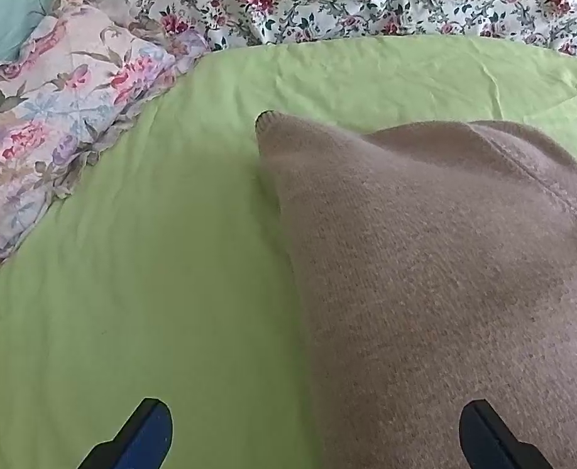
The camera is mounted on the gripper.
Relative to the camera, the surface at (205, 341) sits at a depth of 234 mm.
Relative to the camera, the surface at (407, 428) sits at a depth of 137 mm.
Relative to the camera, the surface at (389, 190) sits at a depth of 212 mm.
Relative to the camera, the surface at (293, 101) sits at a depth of 410 mm.
